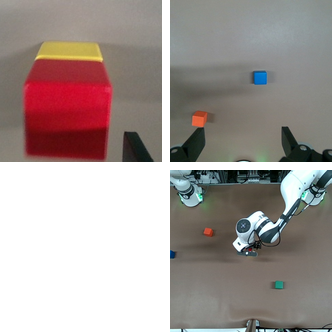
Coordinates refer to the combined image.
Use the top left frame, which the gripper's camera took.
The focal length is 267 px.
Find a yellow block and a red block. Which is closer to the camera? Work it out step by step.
Yellow block: at (68, 51), depth ≈ 21.4 cm
Red block: at (66, 109), depth ≈ 15.6 cm
Compare the depths: 15.6 < 21.4
Closer to the camera: red block
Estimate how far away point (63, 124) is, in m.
0.159
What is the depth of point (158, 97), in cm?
25.4
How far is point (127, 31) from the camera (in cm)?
24.0
